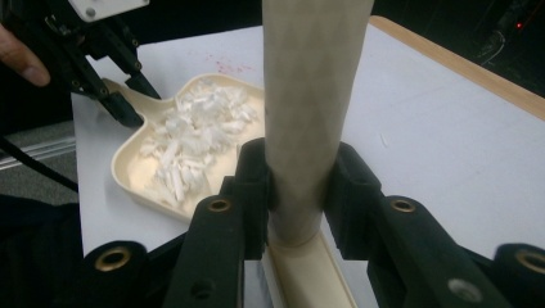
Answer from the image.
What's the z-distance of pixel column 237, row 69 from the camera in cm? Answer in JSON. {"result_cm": 38.2}
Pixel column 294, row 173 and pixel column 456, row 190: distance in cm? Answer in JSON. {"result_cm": 24.0}
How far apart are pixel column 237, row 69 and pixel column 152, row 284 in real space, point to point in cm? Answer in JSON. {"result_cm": 35.1}
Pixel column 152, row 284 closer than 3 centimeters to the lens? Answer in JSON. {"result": false}
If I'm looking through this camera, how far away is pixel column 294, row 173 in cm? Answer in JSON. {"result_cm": 8.5}
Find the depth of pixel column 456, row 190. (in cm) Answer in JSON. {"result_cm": 25.8}
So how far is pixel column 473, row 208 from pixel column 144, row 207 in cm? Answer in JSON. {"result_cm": 28.4}
